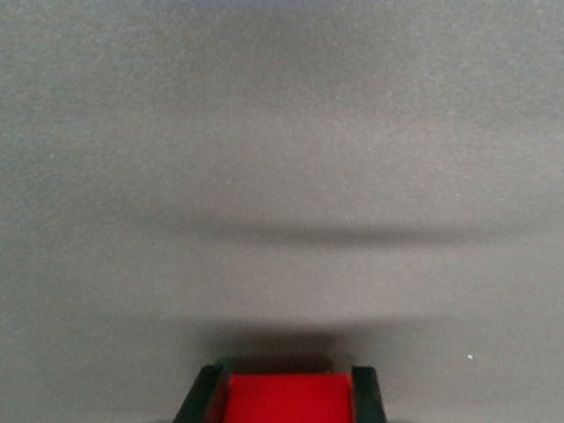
Hey, which is nearer the camera, the spot at x=438, y=4 or the spot at x=296, y=398?
Answer:
The spot at x=438, y=4
Give me the range from the camera to the spot at x=223, y=185.
Answer:
13.7 cm
Find the depth of the spot at x=250, y=85.
Answer:
12.6 cm
